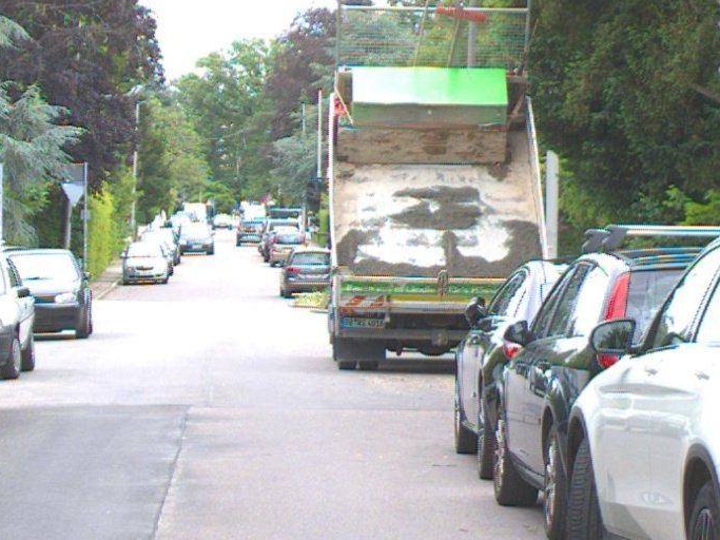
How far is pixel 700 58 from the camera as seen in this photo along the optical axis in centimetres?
4153

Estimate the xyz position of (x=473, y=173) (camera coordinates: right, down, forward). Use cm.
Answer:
(136, -115, 4343)

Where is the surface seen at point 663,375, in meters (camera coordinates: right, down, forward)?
(1.19, 0.41, 14.20)

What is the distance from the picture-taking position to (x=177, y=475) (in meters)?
23.4

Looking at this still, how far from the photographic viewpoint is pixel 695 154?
1921 inches

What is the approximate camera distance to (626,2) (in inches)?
1767

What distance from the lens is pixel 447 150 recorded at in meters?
43.6

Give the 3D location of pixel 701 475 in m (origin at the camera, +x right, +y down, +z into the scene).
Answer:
(1.24, 0.74, 13.09)

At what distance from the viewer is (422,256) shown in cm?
4188

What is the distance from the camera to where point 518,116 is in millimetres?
43380

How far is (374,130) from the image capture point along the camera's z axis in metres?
43.6

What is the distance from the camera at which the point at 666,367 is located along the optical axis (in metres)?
14.4
